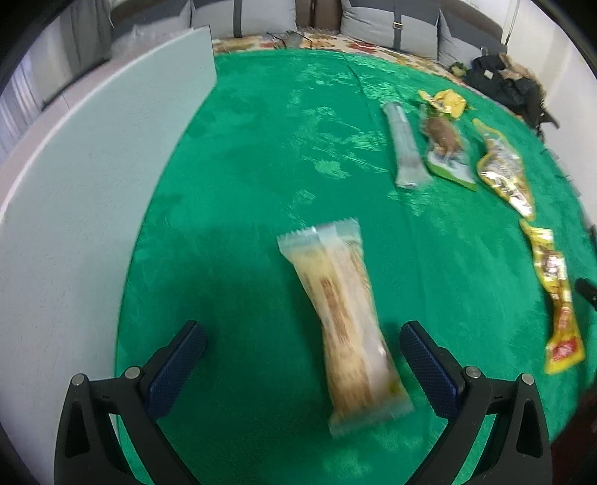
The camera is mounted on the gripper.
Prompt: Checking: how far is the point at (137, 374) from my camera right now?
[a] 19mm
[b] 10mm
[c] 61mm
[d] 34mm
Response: [c]

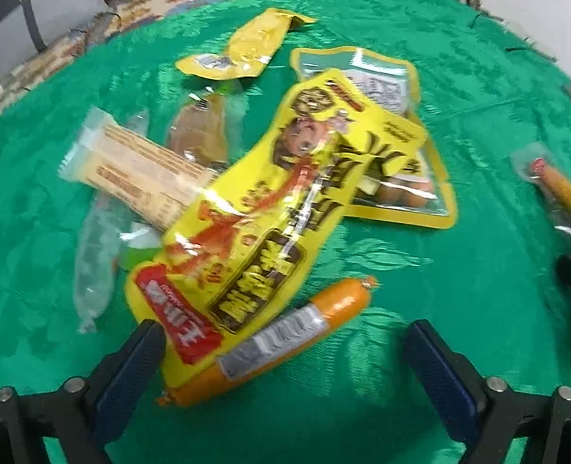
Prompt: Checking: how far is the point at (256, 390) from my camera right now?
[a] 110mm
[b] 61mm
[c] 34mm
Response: [a]

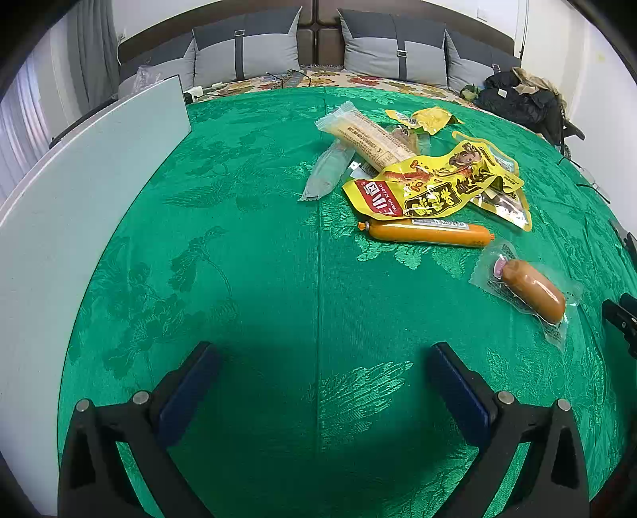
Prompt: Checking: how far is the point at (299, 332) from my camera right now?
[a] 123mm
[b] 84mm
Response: [a]

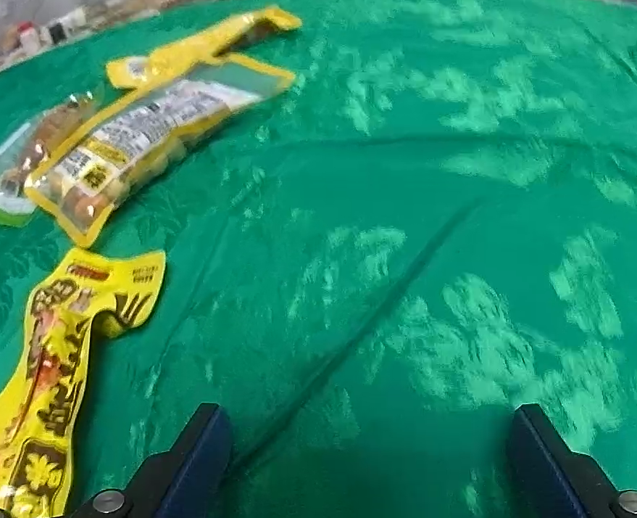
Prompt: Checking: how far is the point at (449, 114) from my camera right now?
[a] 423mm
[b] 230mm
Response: [b]

